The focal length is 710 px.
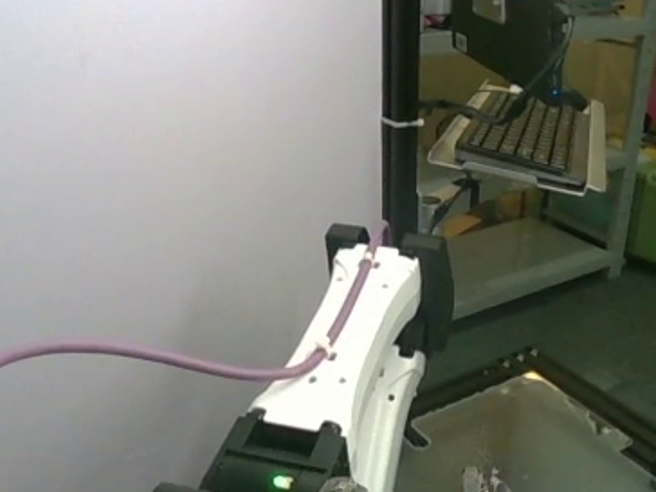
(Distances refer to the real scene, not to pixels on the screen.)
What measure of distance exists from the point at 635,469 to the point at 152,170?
0.672 metres

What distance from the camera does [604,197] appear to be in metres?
3.018

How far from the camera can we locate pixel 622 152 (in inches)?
113.42

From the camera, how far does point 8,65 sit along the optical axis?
0.603m

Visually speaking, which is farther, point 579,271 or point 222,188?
point 579,271

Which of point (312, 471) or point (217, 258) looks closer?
point (312, 471)

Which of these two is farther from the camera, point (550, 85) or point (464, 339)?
point (464, 339)

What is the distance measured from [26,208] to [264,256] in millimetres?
239

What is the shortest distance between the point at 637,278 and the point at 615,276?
0.092m

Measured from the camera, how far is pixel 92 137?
25.77 inches

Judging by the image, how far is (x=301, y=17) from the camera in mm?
709

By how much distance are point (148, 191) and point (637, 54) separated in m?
2.592

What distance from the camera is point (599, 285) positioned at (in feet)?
9.537

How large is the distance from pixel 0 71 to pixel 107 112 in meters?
0.087

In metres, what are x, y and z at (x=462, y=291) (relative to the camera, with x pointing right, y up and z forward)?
(0.527, -0.176, 2.732)

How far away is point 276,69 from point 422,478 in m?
0.508

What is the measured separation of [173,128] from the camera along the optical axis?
2.257 feet

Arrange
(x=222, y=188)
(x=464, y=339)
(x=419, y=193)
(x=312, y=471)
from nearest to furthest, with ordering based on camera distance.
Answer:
(x=312, y=471) < (x=222, y=188) < (x=419, y=193) < (x=464, y=339)

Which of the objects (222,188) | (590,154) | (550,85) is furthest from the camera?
(590,154)

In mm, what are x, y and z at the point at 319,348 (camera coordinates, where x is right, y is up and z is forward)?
(-4, -65, 449)

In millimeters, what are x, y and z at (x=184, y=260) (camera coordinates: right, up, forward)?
(-142, -15, 740)

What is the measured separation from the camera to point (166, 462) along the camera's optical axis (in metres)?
0.815

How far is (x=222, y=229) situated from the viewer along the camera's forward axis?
74.8 centimetres
